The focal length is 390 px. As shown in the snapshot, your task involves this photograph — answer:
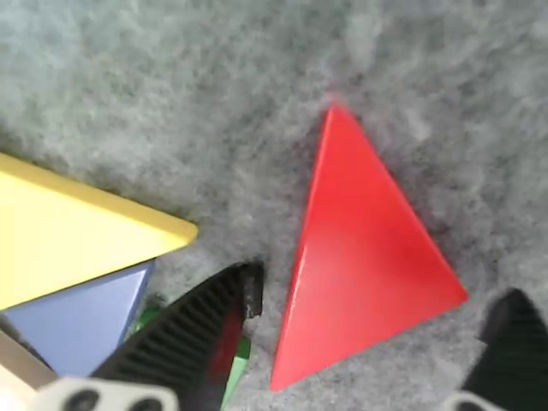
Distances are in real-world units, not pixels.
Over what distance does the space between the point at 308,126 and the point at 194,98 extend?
28 mm

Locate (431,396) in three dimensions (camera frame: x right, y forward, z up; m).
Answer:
(0.053, 0.137, -0.067)

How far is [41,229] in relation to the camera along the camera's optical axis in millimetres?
102

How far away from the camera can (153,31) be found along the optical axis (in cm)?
8.5

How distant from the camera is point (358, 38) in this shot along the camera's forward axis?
8.5 cm

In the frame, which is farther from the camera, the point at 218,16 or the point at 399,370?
the point at 399,370

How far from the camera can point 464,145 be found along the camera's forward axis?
0.315ft

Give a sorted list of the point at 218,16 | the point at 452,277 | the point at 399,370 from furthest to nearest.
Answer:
1. the point at 399,370
2. the point at 452,277
3. the point at 218,16

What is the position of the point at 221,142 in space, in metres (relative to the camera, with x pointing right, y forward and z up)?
(-0.015, 0.096, 0.016)

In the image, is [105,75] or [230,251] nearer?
[105,75]

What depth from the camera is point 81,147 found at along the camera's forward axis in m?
0.097

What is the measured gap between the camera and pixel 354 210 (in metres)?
0.099

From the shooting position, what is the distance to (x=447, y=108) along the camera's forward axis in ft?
0.301

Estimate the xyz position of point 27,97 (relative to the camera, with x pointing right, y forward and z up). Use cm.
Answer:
(-6.0, 9.2, 2.6)

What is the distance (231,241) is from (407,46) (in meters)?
0.066

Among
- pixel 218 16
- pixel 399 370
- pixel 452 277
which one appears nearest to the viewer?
pixel 218 16

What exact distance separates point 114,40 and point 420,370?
5.24 inches

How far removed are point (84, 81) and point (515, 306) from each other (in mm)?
120

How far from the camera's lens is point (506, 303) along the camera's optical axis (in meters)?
0.101

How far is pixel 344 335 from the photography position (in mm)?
118

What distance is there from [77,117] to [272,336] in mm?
85

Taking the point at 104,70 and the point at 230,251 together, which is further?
the point at 230,251

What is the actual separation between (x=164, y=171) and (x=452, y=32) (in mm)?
75
